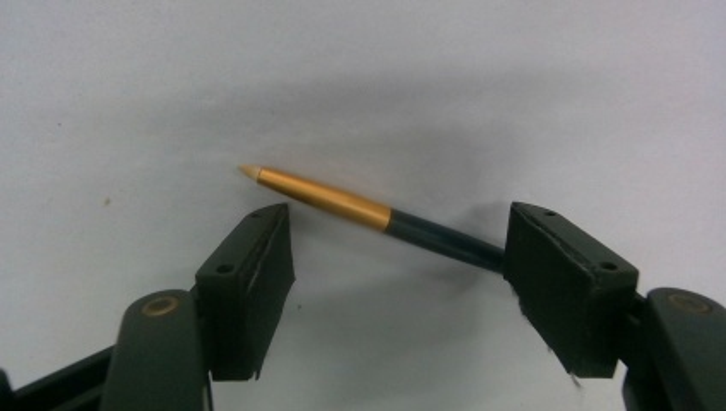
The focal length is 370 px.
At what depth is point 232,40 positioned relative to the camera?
90 mm

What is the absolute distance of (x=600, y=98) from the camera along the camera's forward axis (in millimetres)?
109

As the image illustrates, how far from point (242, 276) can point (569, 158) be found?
0.100m

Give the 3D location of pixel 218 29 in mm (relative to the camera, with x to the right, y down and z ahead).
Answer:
(-35, -42, 89)

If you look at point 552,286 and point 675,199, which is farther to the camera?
point 675,199

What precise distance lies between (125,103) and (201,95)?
1.8 centimetres

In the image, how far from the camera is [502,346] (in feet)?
0.411

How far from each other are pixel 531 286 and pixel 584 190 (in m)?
0.050

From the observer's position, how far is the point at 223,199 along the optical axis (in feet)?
0.324

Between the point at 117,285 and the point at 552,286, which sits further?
the point at 117,285

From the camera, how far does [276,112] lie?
95mm

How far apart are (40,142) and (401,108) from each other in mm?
90

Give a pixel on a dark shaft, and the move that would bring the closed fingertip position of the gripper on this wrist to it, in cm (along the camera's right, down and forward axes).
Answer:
[440, 237], offset (1.3, 0.2, -0.5)

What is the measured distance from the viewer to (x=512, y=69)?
0.103 meters

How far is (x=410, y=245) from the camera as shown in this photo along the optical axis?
0.111 metres

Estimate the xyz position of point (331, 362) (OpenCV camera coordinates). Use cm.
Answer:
(-1.0, 4.9, 11.6)

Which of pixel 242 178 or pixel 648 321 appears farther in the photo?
pixel 242 178

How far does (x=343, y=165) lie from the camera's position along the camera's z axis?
10.2 centimetres
